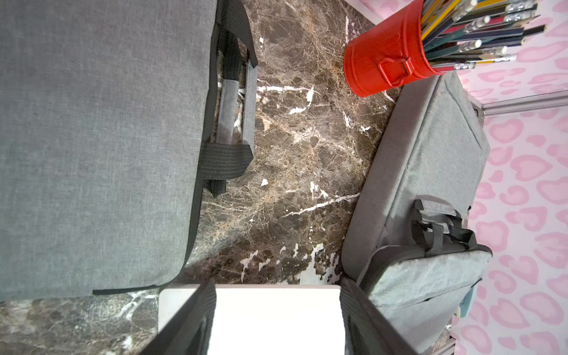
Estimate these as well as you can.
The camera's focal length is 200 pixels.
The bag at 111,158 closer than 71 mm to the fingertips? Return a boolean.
False
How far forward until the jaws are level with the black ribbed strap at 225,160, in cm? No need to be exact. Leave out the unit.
14
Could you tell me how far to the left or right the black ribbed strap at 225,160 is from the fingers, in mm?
56 left
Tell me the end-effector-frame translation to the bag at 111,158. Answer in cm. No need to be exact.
14 left / 3 up / 9 forward
